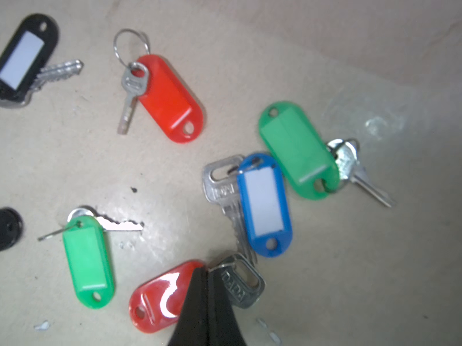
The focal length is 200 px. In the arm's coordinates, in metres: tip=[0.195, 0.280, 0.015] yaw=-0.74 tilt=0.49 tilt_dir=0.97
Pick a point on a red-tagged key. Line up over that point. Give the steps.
Red-tagged key: pixel (168, 101)
Spot straight below the gripper: (208, 273)
Gap right in the picture: about -0.021 m
Gap up in the picture: about 0.084 m
Picture right, in the arm's axes = (cos(yaw), sin(yaw)) = (cos(-0.74), sin(-0.74)) = (0.738, -0.674)
Picture up, in the arm's axes = (-sin(yaw), cos(yaw)) = (0.674, 0.738)
Move = gap right * picture right + gap up * picture up = -0.021 * (0.738, -0.674) + 0.084 * (0.674, 0.738) = (0.041, 0.076) m
Goal = tip + move = (0.195, 0.280) + (0.041, 0.076) = (0.236, 0.356) m
Distance to move = sqrt(0.041^2 + 0.076^2) = 0.086 m
Lined up before the move (within 0.02 m)? 0.086 >= 0.02, so no
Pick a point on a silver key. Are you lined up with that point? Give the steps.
Silver key: pixel (135, 84)
Spot straight below the gripper: (208, 273)
Gap right in the picture: about -0.038 m
Gap up in the picture: about 0.092 m
Picture right, in the arm's axes = (cos(yaw), sin(yaw)) = (cos(-0.74), sin(-0.74)) = (0.738, -0.674)
Picture up, in the arm's axes = (-sin(yaw), cos(yaw)) = (0.674, 0.738)
Move = gap right * picture right + gap up * picture up = -0.038 * (0.738, -0.674) + 0.092 * (0.674, 0.738) = (0.034, 0.094) m
Goal = tip + move = (0.195, 0.280) + (0.034, 0.094) = (0.229, 0.374) m
Distance to move = sqrt(0.034^2 + 0.094^2) = 0.100 m
Lined up (within 0.02 m)? 0.100 >= 0.02, so no
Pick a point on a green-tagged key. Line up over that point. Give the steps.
Green-tagged key: pixel (289, 135)
Spot straight below the gripper: (208, 273)
Gap right in the picture: about 0.039 m
Gap up in the picture: about 0.068 m
Picture right, in the arm's axes = (cos(yaw), sin(yaw)) = (cos(-0.74), sin(-0.74)) = (0.738, -0.674)
Picture up, in the arm's axes = (-sin(yaw), cos(yaw)) = (0.674, 0.738)
Move = gap right * picture right + gap up * picture up = 0.039 * (0.738, -0.674) + 0.068 * (0.674, 0.738) = (0.075, 0.024) m
Goal = tip + move = (0.195, 0.280) + (0.075, 0.024) = (0.270, 0.304) m
Distance to move = sqrt(0.075^2 + 0.024^2) = 0.079 m
Lined up before the move (within 0.02 m)? 0.079 >= 0.02, so no
